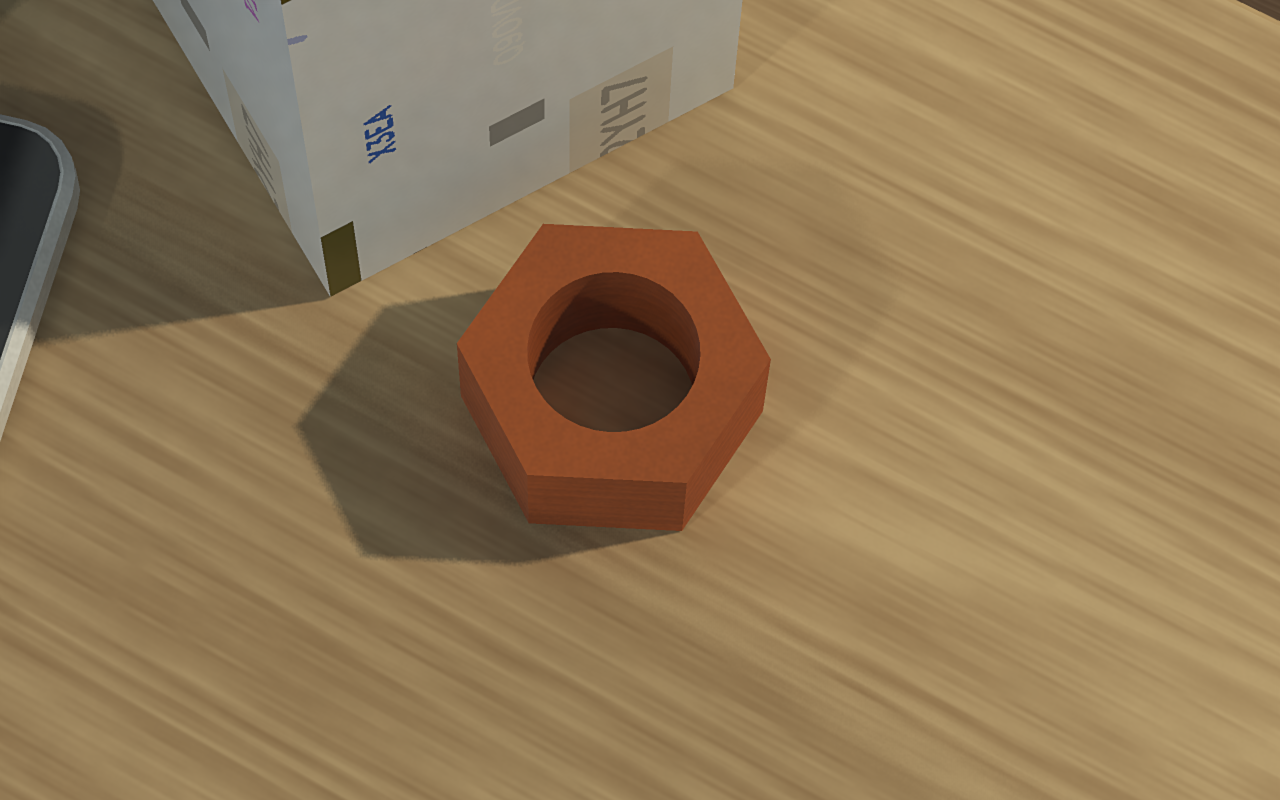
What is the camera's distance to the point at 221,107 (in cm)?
49.0

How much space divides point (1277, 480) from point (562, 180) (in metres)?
0.12

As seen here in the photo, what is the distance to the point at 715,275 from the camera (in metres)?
0.46

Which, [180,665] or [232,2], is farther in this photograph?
[180,665]

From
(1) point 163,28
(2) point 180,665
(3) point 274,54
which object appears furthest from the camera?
(1) point 163,28

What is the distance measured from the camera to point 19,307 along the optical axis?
474 millimetres

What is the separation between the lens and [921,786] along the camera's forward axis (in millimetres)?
458

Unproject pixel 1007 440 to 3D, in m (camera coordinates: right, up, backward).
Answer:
(0.054, -0.006, -0.478)

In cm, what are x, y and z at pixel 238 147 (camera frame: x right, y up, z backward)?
(-6.1, 3.8, -49.3)

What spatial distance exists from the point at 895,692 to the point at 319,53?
12.5 cm

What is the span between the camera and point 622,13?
0.45 m

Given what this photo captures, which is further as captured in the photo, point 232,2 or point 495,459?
point 495,459

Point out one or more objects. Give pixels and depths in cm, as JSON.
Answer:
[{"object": "nut", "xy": [627, 295], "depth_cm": 47.1}]

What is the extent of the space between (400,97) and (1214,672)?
5.58 inches

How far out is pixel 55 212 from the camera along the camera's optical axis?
1.573ft

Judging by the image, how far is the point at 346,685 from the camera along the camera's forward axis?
46.2cm

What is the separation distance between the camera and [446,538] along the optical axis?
470mm

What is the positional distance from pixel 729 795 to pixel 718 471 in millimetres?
47
